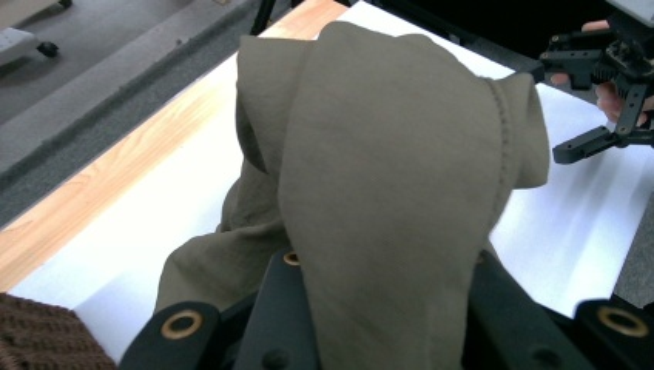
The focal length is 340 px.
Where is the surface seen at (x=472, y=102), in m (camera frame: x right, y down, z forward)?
(0.030, -0.017, 0.069)

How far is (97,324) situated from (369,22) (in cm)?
57.5

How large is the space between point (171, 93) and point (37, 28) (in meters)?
0.820

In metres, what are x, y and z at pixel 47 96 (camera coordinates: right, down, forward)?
(-1.125, -0.357, 1.331)

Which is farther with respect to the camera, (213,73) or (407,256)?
(213,73)

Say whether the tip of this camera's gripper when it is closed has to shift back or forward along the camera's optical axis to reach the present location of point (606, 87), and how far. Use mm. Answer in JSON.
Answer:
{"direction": "forward", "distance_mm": 186}

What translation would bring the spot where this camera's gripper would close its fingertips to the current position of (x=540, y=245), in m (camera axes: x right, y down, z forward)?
(0.228, 0.060, 0.256)

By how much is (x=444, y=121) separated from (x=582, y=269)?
0.397 meters

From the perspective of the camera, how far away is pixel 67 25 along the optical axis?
1545mm

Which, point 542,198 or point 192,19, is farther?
point 192,19

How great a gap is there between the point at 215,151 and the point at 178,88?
1.070 metres

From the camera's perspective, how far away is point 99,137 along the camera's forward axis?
1230mm

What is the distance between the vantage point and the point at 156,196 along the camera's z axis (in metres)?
0.411

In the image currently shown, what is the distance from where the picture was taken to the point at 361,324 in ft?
0.205

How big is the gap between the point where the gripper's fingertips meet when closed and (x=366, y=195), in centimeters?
4.9

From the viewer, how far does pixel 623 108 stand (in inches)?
10.49

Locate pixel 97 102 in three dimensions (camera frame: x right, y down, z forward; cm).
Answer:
(-90.6, -32.7, 131.2)

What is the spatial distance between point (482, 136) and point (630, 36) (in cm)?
30.6

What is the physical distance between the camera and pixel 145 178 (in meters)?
0.424

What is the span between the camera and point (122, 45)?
147.3 cm

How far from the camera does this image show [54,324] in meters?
0.294

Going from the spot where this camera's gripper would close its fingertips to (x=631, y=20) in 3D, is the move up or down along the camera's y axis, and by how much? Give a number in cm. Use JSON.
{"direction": "up", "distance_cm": 13.5}

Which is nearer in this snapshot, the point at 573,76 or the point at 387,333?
the point at 387,333

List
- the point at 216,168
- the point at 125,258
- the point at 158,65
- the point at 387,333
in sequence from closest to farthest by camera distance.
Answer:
1. the point at 387,333
2. the point at 125,258
3. the point at 216,168
4. the point at 158,65

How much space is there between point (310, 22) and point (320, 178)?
1.986 ft

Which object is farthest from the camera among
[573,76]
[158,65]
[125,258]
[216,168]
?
[158,65]

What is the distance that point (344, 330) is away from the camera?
2.46 inches
